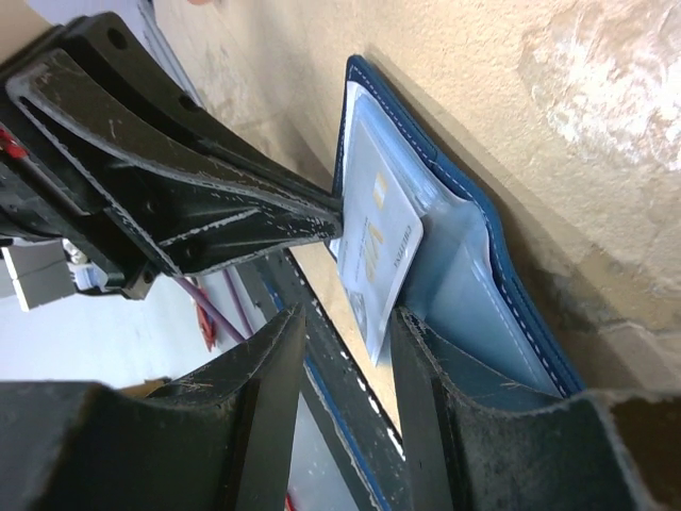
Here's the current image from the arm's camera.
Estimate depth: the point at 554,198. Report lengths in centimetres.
It's 10.0 centimetres away.
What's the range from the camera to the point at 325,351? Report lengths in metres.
Somewhere near 0.274 metres.
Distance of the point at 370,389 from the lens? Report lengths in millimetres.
About 232 millimetres.
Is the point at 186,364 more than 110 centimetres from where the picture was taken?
Yes
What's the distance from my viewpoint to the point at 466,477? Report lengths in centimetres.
The point at 466,477 sits about 6.0 centimetres away.
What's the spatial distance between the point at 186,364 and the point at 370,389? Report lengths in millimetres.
2528 millimetres
